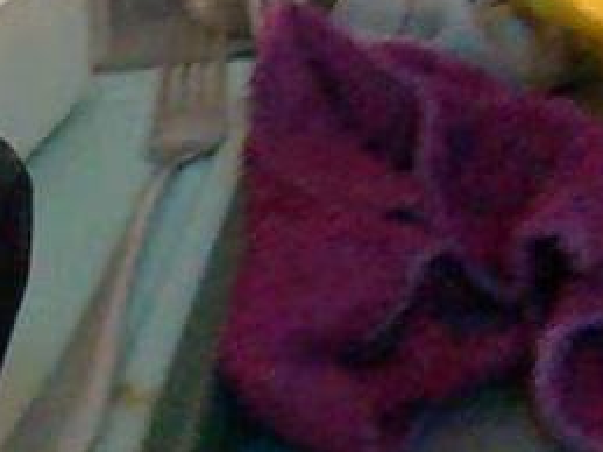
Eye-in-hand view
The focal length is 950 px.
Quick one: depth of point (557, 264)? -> About 19.3 centimeters
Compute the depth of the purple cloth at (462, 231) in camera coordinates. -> About 20.3 centimeters
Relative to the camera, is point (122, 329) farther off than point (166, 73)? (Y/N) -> N
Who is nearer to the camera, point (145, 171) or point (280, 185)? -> Point (280, 185)
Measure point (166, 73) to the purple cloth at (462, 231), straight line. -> About 15.6 centimeters
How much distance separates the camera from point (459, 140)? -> About 22.0 centimeters
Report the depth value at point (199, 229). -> About 23.0 centimeters
